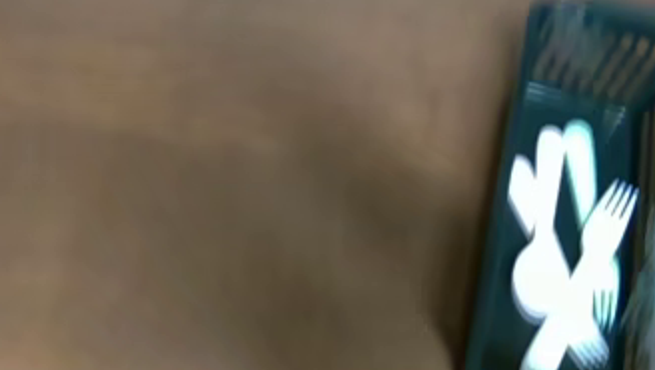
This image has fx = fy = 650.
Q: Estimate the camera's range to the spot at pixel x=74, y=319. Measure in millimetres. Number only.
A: 423
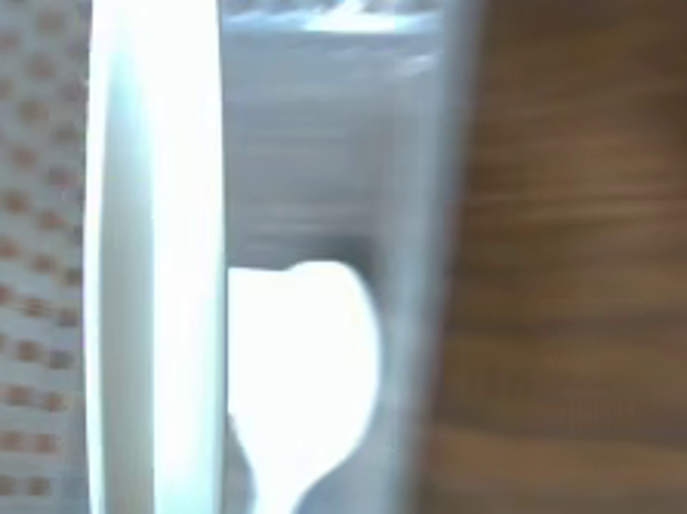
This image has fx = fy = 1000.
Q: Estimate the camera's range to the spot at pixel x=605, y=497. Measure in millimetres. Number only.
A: 283
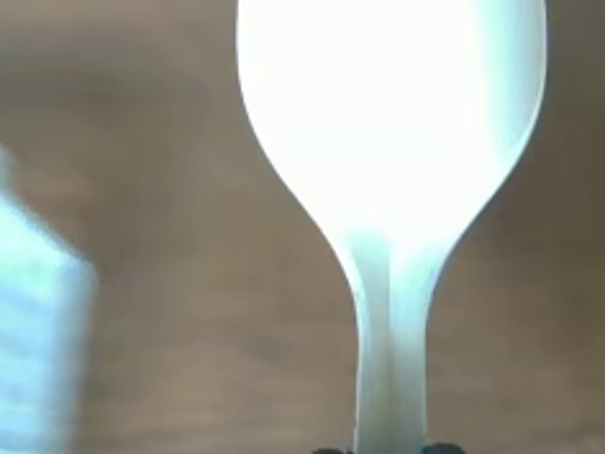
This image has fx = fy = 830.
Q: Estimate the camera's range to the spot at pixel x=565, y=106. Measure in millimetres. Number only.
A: 299
